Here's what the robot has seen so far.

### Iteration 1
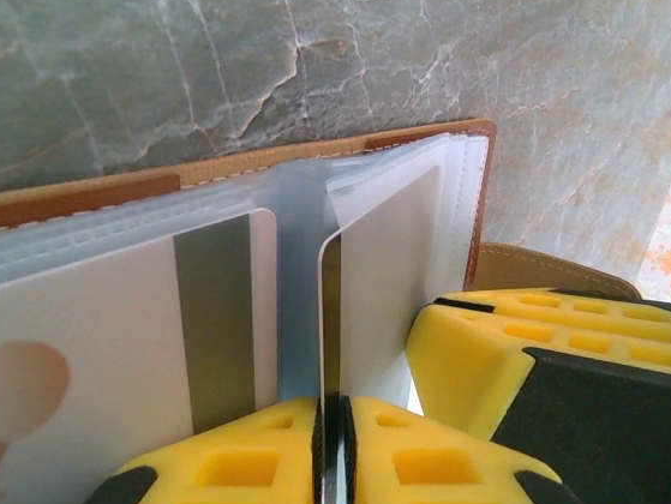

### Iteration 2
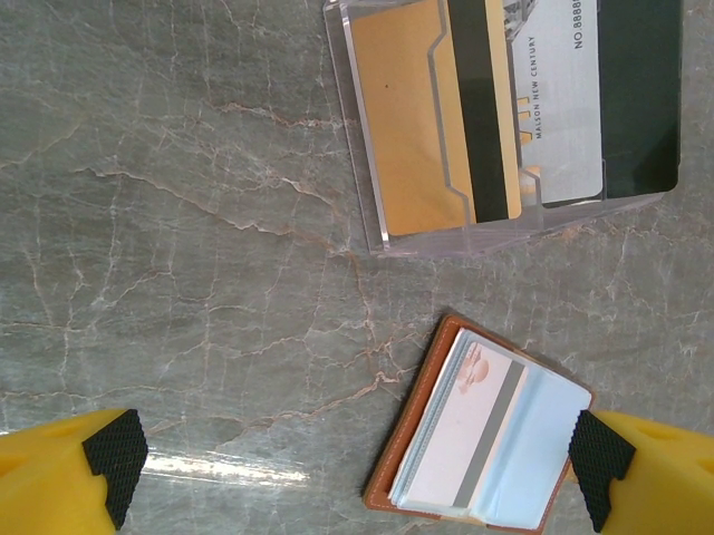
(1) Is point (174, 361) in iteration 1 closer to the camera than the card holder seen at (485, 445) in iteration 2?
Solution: yes

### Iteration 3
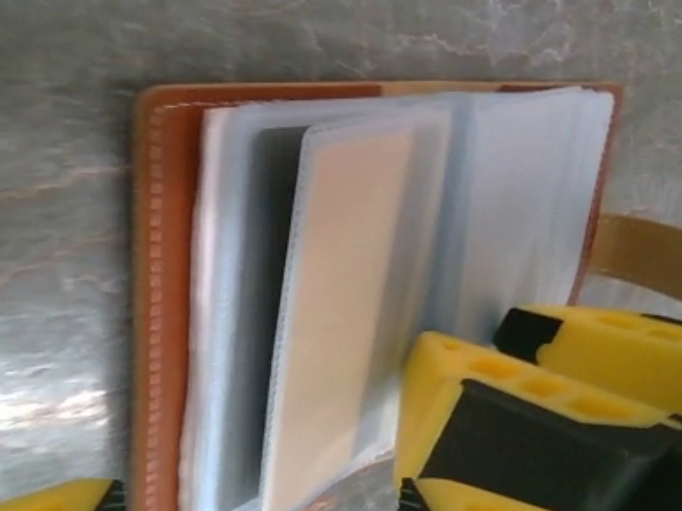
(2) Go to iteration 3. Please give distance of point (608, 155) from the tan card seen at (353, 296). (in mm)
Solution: 117 millimetres
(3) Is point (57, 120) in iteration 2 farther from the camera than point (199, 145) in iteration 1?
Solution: yes
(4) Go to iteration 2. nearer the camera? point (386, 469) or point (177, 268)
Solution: point (177, 268)
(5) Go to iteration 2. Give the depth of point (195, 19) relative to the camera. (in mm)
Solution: 149 millimetres
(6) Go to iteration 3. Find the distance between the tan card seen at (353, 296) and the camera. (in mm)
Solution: 155 millimetres
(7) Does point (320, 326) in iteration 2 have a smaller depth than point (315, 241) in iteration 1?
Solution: no
